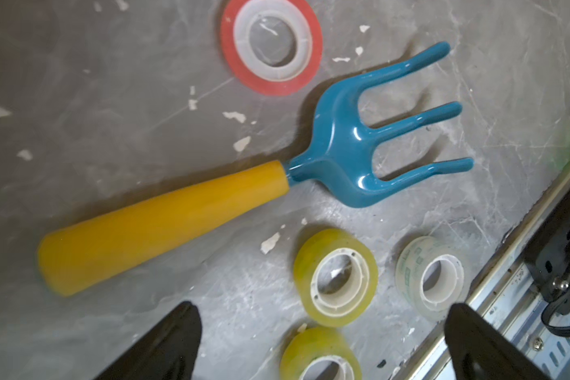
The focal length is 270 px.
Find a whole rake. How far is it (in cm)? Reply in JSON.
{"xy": [348, 140], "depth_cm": 15.6}
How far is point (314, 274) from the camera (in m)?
0.146
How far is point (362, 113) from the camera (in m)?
0.167
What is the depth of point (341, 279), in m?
0.171
